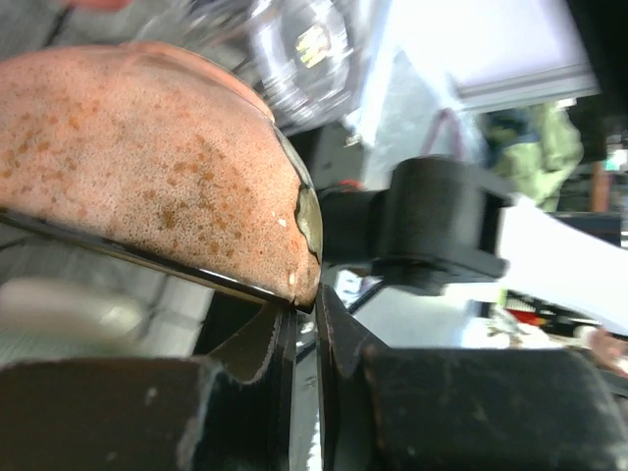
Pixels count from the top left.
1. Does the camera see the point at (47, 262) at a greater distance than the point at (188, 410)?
yep
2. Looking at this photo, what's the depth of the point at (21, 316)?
17.8 centimeters
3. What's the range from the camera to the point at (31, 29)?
17.5 centimeters
